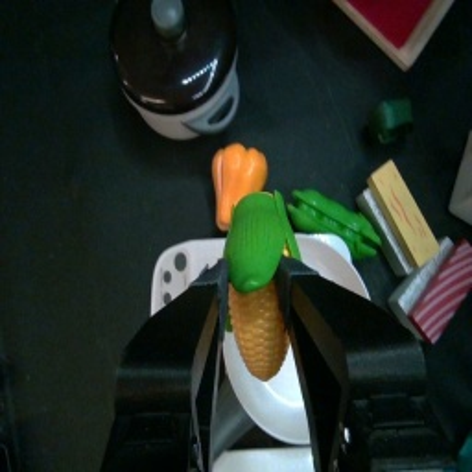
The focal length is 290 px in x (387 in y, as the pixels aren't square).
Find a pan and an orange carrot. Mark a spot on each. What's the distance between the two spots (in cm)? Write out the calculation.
Pan: at (176, 70), depth ≈ 24.6 cm
Orange carrot: at (235, 177), depth ≈ 27.1 cm
Gap across the image ≈ 8.2 cm
Depth gap = 27.1 - 24.6 = 2.5 cm
Distance = √(gap across the image² + depth gap²) = √(8.2² + 2.5²) = 8.6 cm
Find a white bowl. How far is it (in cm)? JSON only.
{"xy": [277, 397], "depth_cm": 25.6}
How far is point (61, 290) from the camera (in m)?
0.299
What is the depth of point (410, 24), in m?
0.288
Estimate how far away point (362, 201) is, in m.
0.292
